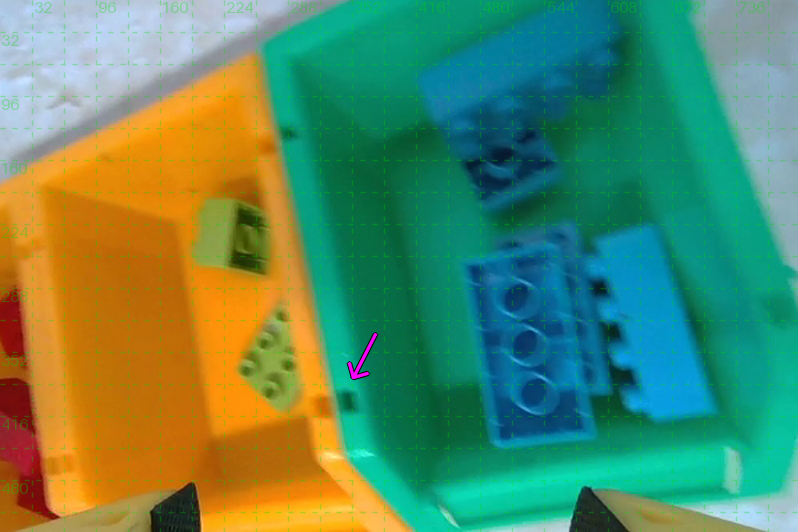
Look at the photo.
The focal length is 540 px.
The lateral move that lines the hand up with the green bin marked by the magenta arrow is 8 millimeters left.
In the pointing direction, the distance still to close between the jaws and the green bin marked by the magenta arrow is 69 millimeters.
